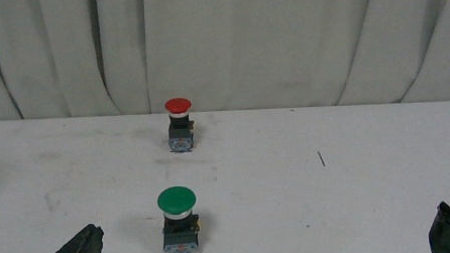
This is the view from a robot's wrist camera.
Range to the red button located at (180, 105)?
Around 23 inches
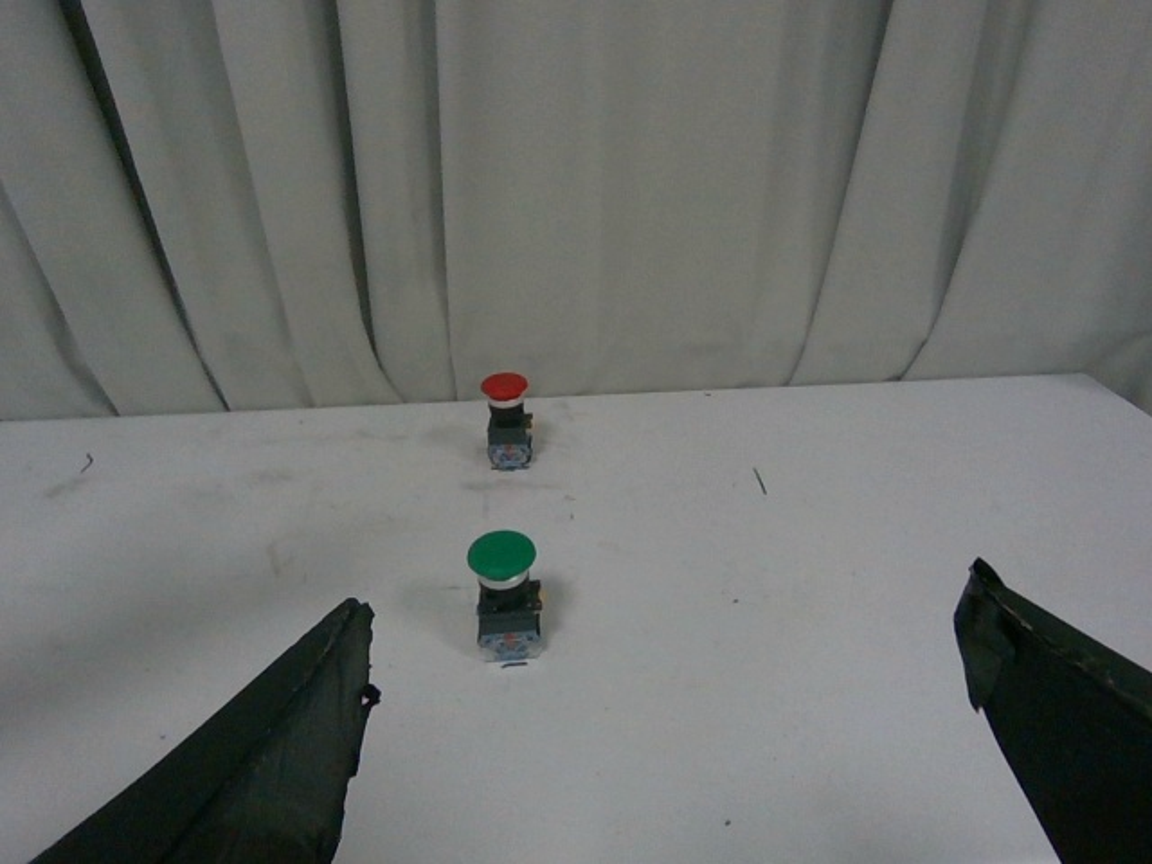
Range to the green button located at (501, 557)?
Around 16 inches
